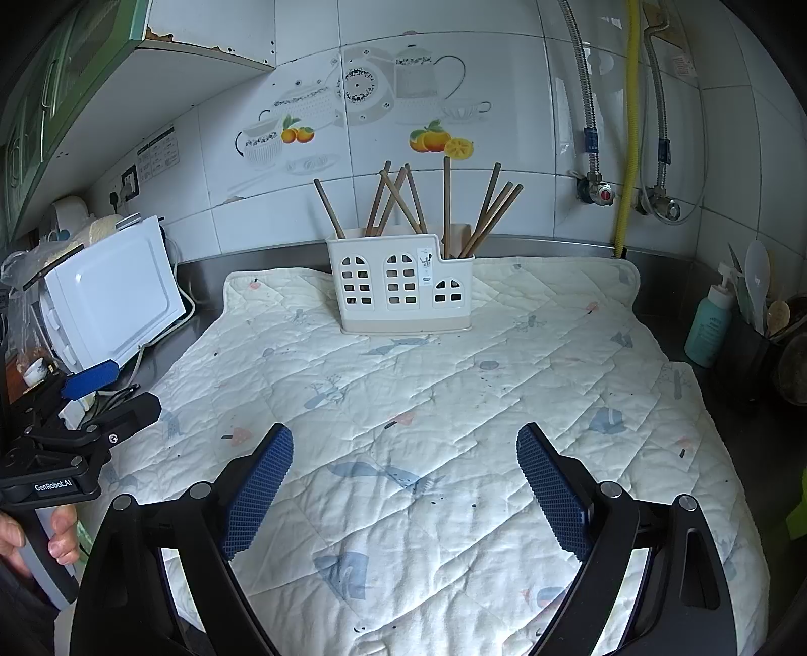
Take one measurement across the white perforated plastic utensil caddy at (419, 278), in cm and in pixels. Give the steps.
Actual span ≈ 18.6 cm
Endpoints: (335, 284), (472, 275)
Span in the image = √((472 − 335)² + (284 − 275)²) = 137 px
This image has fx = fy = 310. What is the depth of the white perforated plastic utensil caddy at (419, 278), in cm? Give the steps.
Depth = focal length × actual span ÷ span in the image = 310 × 18.6 ÷ 137 = 42.1 cm
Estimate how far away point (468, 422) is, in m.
0.291
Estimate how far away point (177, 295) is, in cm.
55.3
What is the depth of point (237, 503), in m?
0.064
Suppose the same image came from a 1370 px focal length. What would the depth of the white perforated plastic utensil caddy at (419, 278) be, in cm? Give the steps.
Depth = focal length × actual span ÷ span in the image = 1370 × 18.6 ÷ 137 = 186.0 cm
